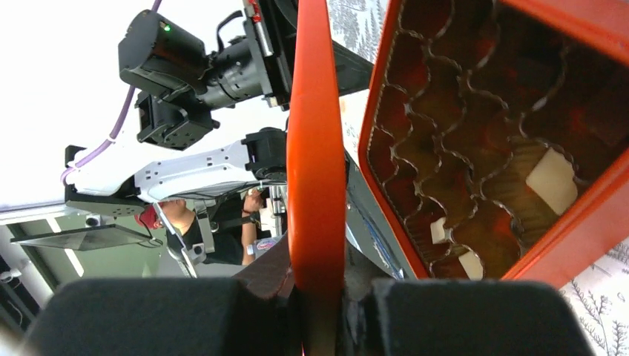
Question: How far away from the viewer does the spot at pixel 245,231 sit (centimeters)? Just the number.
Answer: 165.2

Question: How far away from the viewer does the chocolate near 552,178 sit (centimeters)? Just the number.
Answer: 18.1

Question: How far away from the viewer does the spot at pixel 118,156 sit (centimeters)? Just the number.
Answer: 41.3

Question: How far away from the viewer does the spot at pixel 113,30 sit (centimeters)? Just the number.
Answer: 65.4

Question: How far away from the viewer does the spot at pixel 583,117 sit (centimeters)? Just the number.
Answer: 16.0

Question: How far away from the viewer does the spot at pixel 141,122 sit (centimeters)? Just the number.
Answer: 37.5

